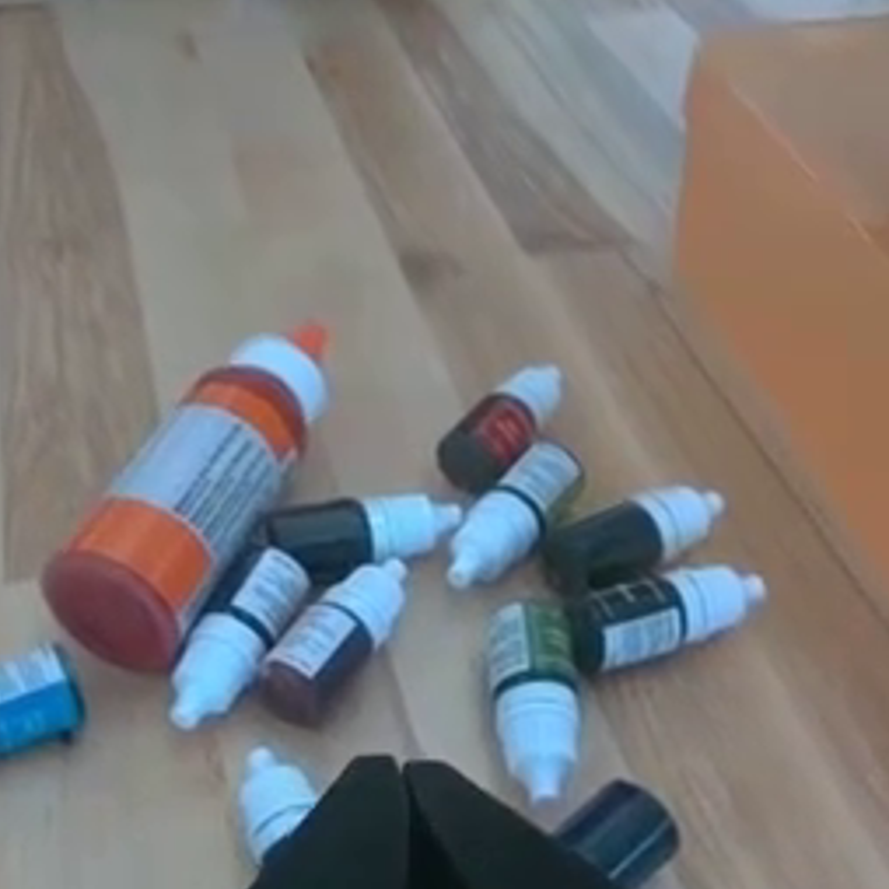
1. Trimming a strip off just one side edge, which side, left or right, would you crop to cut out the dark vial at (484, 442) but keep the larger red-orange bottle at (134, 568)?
right
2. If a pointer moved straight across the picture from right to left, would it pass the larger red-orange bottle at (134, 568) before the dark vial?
no
